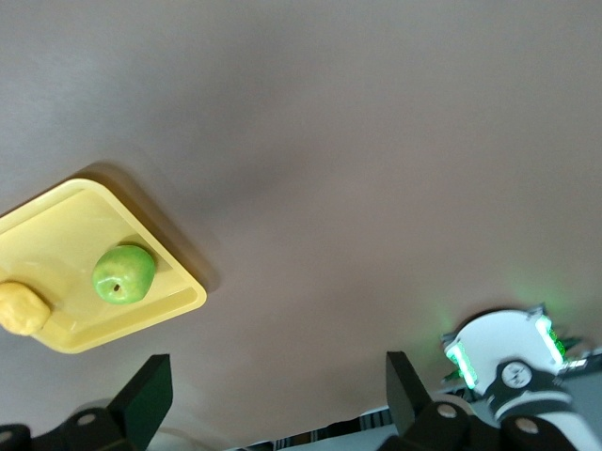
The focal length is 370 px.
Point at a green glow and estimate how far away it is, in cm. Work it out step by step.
Location: (456, 354)
Opposite edges: (452, 347), (476, 382)
Apparent size = sqrt((476 - 452)^2 + (382 - 347)^2) = 42 px
True size: about 7.4 cm
Depth = focal length * true size / apparent size = 370 * 7.4 / 42 = 65.2 cm
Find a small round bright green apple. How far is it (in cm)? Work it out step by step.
Location: (124, 272)
Opposite edges: (124, 245), (124, 303)
Apparent size = 303 - 245 = 58 px
True size: about 8.1 cm
Depth = focal length * true size / apparent size = 370 * 8.1 / 58 = 51.7 cm
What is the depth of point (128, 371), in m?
0.743
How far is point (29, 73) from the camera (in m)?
0.386
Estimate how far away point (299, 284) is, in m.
0.595
